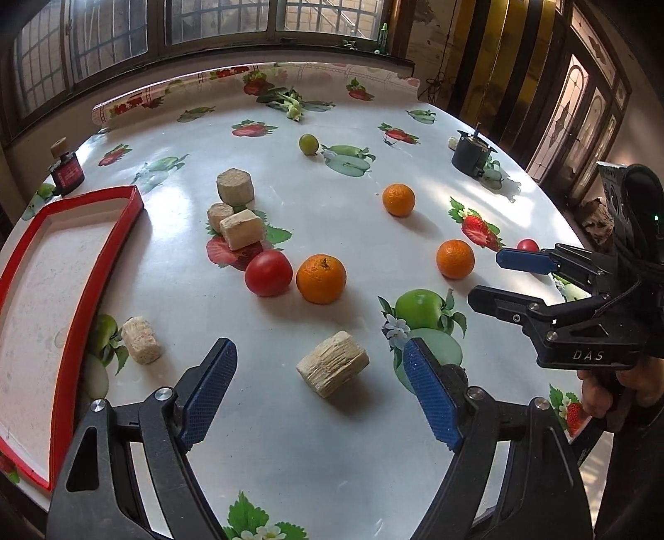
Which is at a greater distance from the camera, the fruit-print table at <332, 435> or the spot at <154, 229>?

It would be the spot at <154, 229>.

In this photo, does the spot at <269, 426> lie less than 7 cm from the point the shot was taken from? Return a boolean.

false

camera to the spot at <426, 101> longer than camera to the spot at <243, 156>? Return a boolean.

true

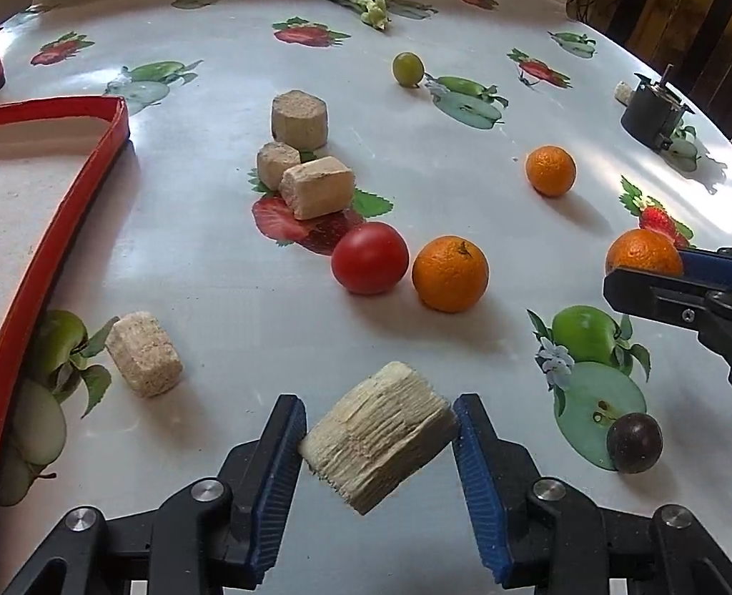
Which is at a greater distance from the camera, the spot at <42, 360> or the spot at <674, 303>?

It would be the spot at <42, 360>.

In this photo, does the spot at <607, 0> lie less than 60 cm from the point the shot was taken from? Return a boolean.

false

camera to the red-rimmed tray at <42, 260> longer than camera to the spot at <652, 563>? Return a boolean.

true

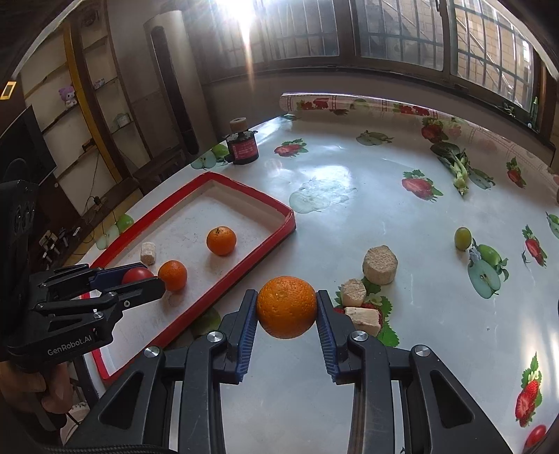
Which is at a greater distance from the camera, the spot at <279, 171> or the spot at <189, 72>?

It would be the spot at <189, 72>.

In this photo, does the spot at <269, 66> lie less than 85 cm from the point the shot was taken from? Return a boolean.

false

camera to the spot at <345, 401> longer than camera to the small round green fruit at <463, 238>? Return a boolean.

false

